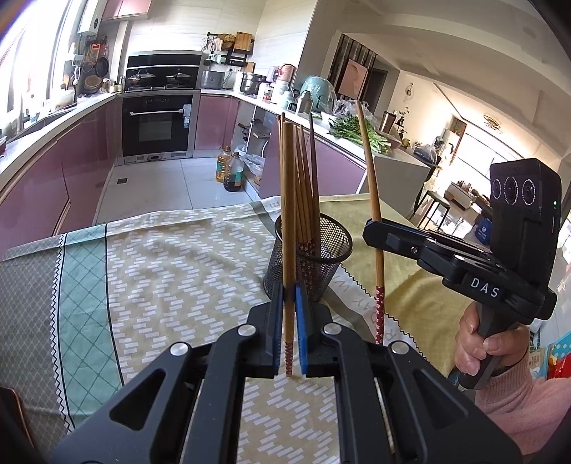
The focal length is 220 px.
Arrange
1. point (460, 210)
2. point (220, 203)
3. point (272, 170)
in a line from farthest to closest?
point (460, 210) → point (220, 203) → point (272, 170)

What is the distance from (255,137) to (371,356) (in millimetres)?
1855

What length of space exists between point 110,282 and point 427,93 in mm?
6163

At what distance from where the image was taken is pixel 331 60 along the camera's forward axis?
2.662m

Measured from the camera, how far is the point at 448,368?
21.4cm

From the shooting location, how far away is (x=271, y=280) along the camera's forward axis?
10.33 inches

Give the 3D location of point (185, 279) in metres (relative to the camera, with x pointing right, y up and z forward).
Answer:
(-0.131, -0.062, 0.255)

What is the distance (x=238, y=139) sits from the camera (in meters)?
1.978

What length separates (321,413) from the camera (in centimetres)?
16.3

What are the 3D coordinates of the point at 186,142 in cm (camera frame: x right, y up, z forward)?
(-109.9, 96.7, 207.7)

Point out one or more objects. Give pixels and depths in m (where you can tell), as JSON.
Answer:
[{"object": "oven", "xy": [155, 123], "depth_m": 1.754}, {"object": "green-patterned cloth", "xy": [161, 271], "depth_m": 0.250}, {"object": "black mesh holder", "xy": [323, 250]}]

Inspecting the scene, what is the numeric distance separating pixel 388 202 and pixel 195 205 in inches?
52.92

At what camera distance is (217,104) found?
6.415 ft

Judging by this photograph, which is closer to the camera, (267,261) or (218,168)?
(267,261)

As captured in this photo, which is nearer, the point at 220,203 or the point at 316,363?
the point at 316,363

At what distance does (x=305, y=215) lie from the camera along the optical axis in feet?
0.853

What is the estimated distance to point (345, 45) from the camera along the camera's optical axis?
2550mm

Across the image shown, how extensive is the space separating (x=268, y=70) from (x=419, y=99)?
167.93 inches
